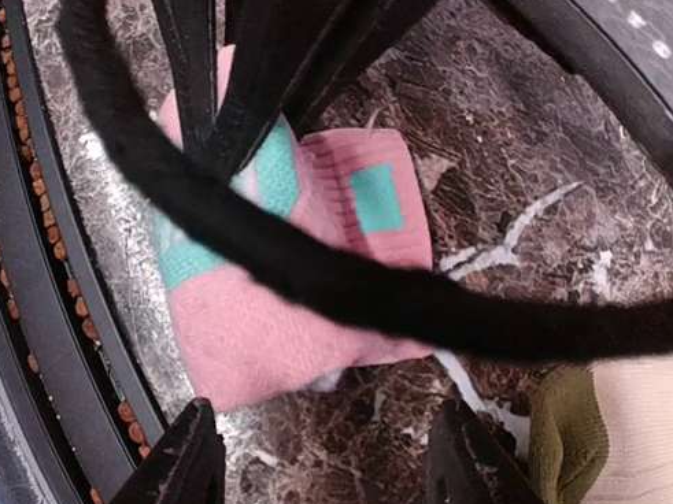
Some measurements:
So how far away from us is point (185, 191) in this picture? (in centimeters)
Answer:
Roughly 12.0 cm.
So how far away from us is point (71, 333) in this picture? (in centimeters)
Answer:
Roughly 15.4 cm.
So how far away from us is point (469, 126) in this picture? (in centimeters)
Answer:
Roughly 17.2 cm.
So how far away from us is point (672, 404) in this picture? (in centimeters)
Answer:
Roughly 15.3 cm.
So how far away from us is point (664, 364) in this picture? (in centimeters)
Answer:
Roughly 15.6 cm.
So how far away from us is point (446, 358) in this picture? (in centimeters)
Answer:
Roughly 15.8 cm.
